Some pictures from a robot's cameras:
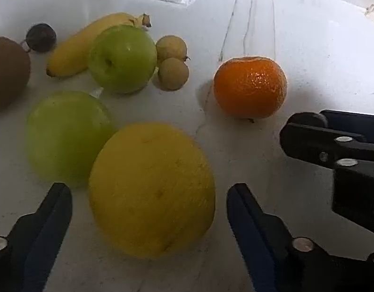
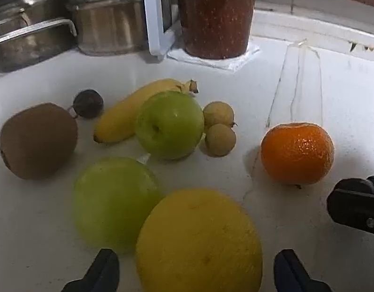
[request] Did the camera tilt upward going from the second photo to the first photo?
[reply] No
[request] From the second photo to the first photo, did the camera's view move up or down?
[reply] Down
